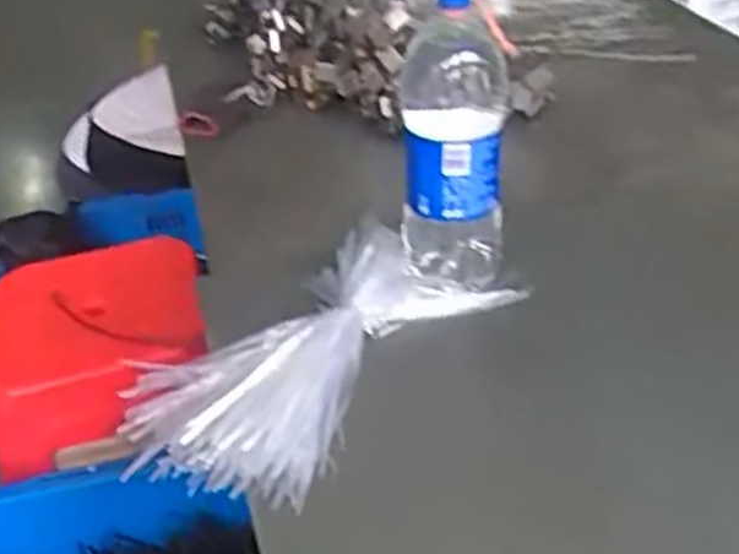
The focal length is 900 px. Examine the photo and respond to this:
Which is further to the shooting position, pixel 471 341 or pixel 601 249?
pixel 601 249

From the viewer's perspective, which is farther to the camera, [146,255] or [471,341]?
[146,255]

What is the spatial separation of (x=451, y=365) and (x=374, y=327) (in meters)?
0.102

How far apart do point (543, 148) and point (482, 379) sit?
415mm

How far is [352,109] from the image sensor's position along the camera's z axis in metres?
1.361

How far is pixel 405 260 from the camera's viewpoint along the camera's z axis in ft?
3.224

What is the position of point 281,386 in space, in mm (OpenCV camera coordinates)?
(-80, 100, 834)

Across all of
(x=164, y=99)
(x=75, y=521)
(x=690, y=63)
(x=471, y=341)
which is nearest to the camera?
(x=471, y=341)

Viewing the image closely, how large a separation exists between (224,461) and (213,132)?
0.715 meters

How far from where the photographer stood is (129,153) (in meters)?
2.264

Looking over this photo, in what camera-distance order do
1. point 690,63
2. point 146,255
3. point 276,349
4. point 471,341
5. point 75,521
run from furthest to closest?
point 690,63 → point 146,255 → point 75,521 → point 471,341 → point 276,349

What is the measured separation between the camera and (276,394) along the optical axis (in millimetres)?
830

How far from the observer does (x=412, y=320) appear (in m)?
0.948

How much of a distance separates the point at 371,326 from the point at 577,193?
38.0 centimetres

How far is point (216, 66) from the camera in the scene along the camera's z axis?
171.1cm

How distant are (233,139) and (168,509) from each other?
0.563m

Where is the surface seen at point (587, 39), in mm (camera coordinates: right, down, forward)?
(387, -421, 1578)

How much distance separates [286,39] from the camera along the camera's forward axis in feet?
4.767

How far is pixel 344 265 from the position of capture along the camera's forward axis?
989 mm

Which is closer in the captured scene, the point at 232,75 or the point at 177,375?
the point at 177,375

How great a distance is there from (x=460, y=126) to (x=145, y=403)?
0.409 m

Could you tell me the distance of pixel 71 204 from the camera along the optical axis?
2.137m

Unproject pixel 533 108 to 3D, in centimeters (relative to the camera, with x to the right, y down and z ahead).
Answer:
(25.0, -25.6, 135.8)
